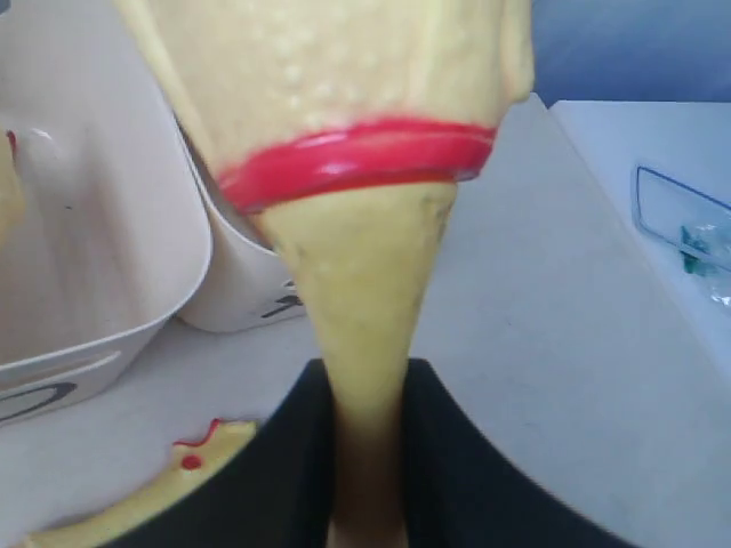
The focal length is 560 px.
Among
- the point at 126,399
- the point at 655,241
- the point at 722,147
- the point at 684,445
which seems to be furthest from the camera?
the point at 722,147

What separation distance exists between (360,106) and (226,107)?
2.1cm

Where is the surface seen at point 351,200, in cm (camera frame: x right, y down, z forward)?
(-0.2, -0.7, 8.6)

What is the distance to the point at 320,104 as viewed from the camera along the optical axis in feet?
0.266

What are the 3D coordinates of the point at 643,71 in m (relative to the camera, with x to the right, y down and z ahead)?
(0.521, -0.330, 1.060)

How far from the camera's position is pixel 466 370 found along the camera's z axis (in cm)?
52.0

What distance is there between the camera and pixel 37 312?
366mm

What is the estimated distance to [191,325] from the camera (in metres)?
0.418

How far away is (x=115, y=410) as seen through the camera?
1.198 ft

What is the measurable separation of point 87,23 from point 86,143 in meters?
0.084

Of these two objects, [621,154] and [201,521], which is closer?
[201,521]

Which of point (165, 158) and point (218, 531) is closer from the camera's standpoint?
point (218, 531)

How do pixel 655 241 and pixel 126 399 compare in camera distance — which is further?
pixel 655 241

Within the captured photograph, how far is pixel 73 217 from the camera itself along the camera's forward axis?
0.408 metres

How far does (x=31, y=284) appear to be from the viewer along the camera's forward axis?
0.373 m

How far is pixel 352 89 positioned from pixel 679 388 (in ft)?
2.375

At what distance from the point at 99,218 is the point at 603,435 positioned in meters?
0.507

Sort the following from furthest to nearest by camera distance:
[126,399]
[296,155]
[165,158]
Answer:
[126,399]
[165,158]
[296,155]

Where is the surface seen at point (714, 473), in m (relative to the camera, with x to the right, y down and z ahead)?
(0.390, 0.251, 0.631)

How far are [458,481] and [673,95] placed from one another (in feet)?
4.217

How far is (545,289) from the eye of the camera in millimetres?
634

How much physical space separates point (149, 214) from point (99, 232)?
0.319 ft

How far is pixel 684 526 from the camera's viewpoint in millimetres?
573
